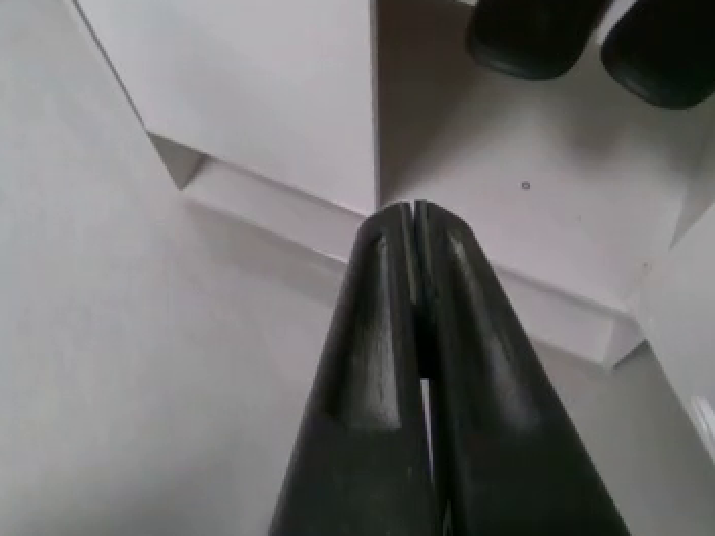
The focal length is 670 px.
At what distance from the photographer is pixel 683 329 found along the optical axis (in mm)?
536

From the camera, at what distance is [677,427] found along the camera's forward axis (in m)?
0.739

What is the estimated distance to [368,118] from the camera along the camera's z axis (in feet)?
1.798

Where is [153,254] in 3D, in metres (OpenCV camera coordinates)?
(-0.264, -0.018, 0.868)

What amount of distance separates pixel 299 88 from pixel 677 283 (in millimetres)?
344

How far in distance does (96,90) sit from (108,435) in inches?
19.52

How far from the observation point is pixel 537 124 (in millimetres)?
712

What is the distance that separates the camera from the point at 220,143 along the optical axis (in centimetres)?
69.9

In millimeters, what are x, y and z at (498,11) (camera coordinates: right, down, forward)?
(98, -180, 463)

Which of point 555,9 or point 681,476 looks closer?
point 555,9

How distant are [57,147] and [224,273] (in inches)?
12.62

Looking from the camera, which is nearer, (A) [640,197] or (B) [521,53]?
(B) [521,53]

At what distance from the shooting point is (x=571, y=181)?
0.684 meters

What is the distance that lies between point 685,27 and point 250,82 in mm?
341

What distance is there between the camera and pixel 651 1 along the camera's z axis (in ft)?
1.482

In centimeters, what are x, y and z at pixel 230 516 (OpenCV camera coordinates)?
(-14.2, 27.6, 74.9)

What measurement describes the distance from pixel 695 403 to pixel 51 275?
2.469 ft

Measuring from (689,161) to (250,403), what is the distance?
0.546 metres

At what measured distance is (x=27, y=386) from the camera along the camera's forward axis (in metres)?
0.823

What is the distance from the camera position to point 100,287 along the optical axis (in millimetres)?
856
